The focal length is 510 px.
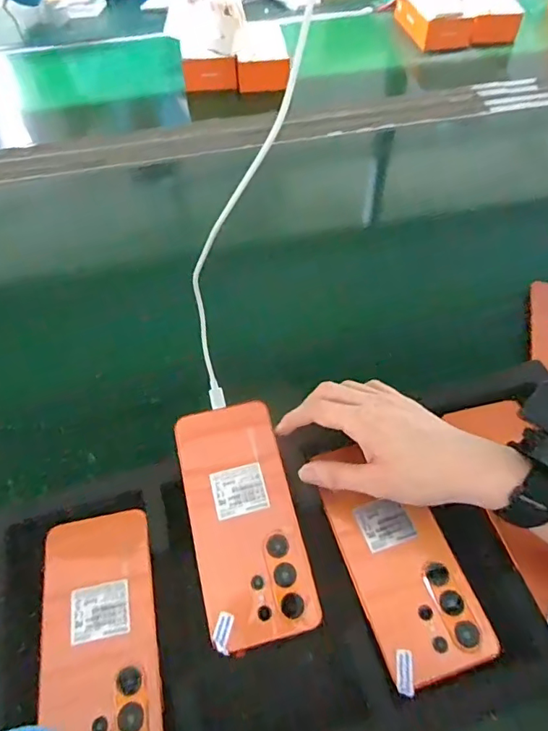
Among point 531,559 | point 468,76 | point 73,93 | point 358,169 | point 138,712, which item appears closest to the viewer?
point 138,712

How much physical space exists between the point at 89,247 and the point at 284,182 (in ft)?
2.173

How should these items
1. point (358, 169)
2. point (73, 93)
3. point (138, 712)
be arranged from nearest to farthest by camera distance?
1. point (138, 712)
2. point (73, 93)
3. point (358, 169)

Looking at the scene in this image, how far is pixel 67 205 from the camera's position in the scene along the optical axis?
1.305 metres

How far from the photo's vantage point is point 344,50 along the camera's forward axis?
4.063ft

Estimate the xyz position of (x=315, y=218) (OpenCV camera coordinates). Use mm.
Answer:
(137, -489, 1674)

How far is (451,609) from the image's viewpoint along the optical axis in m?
0.362

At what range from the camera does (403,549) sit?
38.7 cm

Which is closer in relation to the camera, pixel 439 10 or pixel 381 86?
pixel 439 10

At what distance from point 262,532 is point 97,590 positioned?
0.414ft

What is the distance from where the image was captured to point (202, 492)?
0.392 metres

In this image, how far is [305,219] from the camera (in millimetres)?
1673

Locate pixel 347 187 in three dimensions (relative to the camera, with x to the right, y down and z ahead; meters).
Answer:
(0.234, -0.569, 1.607)

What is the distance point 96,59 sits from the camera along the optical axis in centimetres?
126.9

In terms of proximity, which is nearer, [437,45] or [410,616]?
[410,616]

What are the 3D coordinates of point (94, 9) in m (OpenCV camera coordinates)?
(-0.441, -0.873, 1.193)

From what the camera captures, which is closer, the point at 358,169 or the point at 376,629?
the point at 376,629

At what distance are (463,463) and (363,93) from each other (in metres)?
1.190

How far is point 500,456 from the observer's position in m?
0.348

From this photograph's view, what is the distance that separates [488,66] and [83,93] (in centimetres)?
100.9

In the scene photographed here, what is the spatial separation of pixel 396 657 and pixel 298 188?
58.77 inches

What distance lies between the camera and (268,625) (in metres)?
0.358

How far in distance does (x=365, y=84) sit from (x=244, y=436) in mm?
1161
